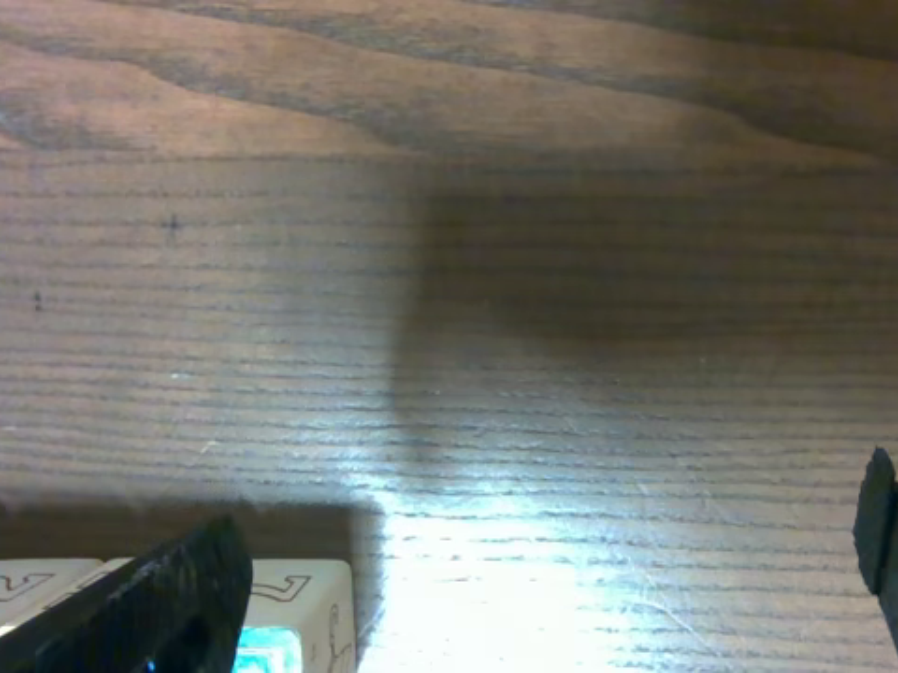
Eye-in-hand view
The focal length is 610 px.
fingertip centering move for the block @ 2,587	11.4 cm left, then 3.2 cm down
the block @ 2,587 axial distance ahead of gripper	2.2 cm
